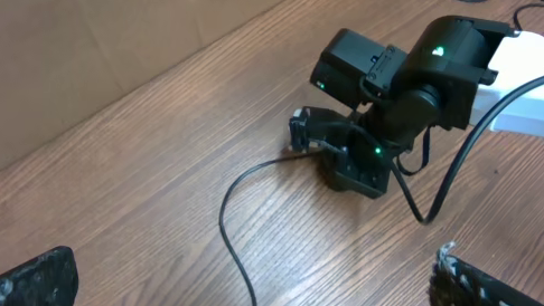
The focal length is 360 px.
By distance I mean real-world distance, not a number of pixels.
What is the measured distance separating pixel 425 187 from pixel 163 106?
1.352 feet

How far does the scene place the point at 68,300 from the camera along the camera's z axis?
0.302 feet

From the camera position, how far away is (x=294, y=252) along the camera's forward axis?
0.493 metres

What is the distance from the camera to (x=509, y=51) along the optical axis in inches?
10.64

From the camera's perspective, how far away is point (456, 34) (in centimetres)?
29.0

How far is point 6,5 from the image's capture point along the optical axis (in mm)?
343

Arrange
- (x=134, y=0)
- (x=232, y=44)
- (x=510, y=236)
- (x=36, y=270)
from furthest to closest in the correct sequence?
1. (x=232, y=44)
2. (x=510, y=236)
3. (x=134, y=0)
4. (x=36, y=270)

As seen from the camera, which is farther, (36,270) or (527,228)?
(527,228)

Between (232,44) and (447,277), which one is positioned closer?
(447,277)

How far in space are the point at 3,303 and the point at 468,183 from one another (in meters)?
0.585

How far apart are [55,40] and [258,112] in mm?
288

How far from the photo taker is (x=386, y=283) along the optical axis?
486mm

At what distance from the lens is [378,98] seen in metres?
0.349

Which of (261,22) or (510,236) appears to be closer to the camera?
(510,236)

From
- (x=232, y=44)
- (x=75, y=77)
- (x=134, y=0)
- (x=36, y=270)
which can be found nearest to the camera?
(x=36, y=270)

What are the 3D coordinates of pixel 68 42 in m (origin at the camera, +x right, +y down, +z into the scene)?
(-0.246, -0.133, 0.424)

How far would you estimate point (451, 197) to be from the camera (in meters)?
0.535

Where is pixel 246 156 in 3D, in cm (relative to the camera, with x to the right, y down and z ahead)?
(-3.8, 0.5, 53.9)

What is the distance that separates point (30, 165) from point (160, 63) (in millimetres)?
243

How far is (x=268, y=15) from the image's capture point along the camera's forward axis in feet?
2.098

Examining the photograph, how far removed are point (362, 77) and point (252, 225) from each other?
0.845 feet

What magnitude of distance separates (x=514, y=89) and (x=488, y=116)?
1.00 inches

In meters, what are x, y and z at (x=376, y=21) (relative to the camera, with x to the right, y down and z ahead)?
(0.186, -0.235, 0.647)
